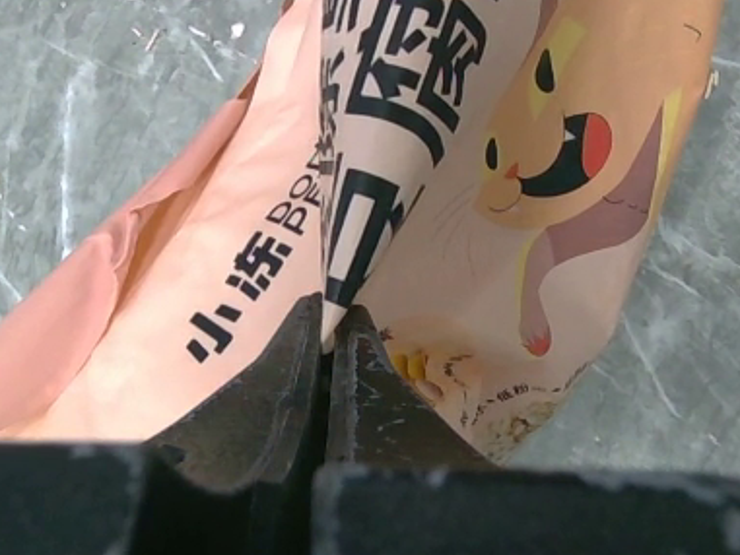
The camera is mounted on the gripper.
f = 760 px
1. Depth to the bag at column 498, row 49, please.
~13.6 cm.
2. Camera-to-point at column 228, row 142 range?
~20.9 cm.
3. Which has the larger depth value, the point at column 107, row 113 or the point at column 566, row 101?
The point at column 107, row 113.
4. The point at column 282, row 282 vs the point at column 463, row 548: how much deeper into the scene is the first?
~14.1 cm.
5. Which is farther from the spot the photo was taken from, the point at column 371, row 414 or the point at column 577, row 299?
The point at column 577, row 299.
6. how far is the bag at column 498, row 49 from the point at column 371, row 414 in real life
~7.7 cm.
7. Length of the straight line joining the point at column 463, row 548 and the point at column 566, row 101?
~16.7 cm.
